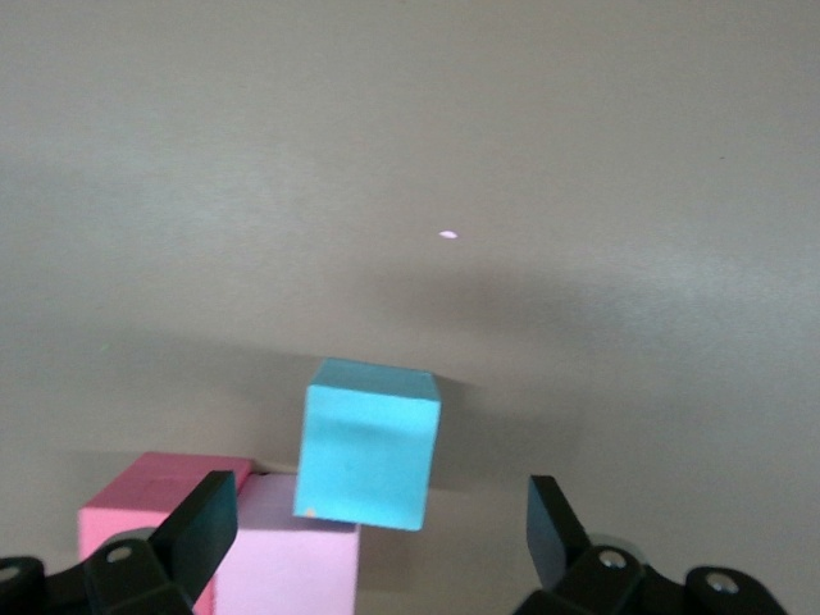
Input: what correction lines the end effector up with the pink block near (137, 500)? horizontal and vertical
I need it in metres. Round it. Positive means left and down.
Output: 0.12, 0.03
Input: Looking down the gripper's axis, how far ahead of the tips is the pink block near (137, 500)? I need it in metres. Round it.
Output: 0.06
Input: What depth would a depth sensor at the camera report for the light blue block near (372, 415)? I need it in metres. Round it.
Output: 0.22
